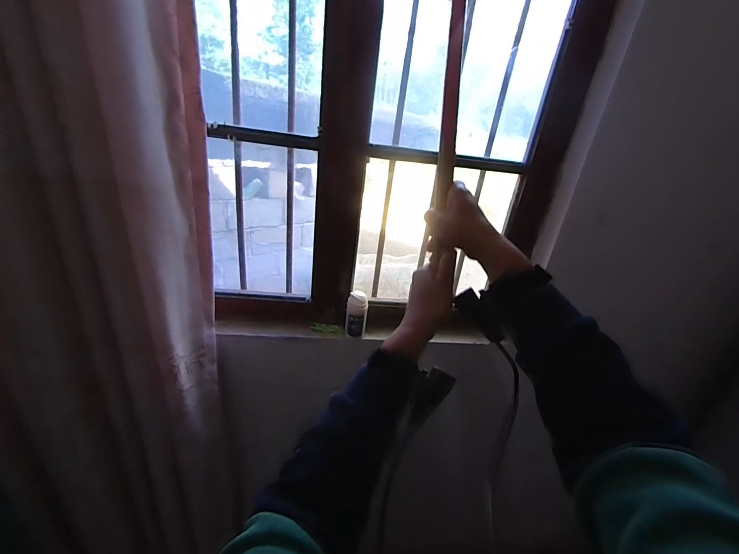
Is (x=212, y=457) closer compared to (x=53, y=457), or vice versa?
(x=53, y=457)

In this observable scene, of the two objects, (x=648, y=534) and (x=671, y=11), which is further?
(x=671, y=11)

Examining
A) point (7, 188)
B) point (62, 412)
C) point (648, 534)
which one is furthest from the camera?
point (62, 412)

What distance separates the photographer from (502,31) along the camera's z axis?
25.46 inches

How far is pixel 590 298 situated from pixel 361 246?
676mm

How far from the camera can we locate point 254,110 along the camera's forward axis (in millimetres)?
649

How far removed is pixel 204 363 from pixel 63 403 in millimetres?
222

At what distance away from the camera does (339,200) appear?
0.671m

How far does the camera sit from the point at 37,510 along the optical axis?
586mm

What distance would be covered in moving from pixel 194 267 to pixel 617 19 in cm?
89.9

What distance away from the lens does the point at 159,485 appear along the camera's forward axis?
0.657 m

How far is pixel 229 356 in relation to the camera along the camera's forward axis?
750 millimetres

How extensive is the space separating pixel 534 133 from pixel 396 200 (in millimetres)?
320

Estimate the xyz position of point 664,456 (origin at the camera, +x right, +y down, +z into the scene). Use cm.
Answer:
(21.1, 12.9, 22.9)

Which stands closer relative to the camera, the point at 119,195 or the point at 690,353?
the point at 119,195

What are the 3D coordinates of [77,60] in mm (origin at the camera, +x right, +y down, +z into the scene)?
(-353, -261, 386)

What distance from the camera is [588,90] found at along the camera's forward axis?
0.637 metres

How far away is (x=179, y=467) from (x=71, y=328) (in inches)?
14.07

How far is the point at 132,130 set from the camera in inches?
17.04

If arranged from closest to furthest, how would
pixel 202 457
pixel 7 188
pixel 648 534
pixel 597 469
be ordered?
pixel 648 534, pixel 597 469, pixel 7 188, pixel 202 457

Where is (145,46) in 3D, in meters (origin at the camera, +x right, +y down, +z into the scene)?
(-0.300, -0.308, 0.427)

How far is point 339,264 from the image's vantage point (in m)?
0.732

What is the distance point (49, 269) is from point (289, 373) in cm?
50.6
